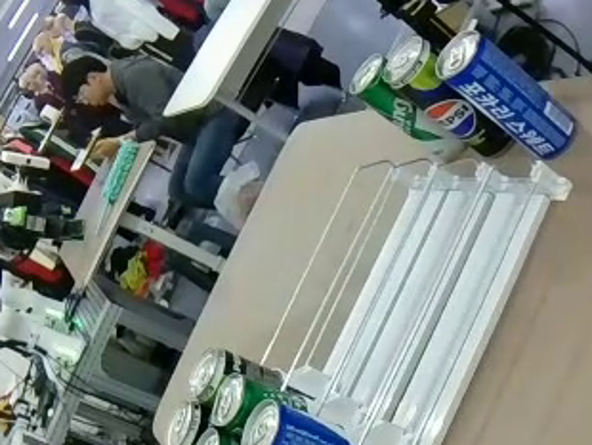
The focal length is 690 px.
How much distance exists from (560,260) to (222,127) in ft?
9.867

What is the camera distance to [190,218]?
343.9 cm

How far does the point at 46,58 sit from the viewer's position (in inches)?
153.09

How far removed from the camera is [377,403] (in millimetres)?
628

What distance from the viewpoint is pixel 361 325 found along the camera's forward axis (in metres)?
0.716

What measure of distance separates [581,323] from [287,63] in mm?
3152

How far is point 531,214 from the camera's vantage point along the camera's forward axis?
57.8 cm

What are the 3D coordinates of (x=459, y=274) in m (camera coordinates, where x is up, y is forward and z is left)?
(-0.046, 0.628, -0.151)

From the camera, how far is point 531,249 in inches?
22.48

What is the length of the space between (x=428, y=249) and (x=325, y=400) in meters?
0.183

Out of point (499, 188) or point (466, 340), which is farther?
point (499, 188)

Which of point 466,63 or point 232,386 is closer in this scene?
point 466,63

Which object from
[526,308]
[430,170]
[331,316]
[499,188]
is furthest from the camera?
[331,316]

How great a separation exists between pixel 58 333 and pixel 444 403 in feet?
7.429

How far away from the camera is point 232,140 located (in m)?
3.436

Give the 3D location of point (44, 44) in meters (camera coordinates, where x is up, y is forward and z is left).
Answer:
(1.113, 3.959, 1.524)

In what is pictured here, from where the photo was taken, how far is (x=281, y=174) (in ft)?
3.830

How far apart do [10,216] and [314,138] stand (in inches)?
19.35

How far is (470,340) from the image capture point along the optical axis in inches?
22.32

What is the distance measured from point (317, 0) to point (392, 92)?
4.246 meters

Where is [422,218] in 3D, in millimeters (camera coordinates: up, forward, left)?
(5, 723, -133)

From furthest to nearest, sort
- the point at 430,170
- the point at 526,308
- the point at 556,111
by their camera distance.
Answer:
the point at 430,170, the point at 556,111, the point at 526,308

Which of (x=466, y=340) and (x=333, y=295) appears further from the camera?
(x=333, y=295)
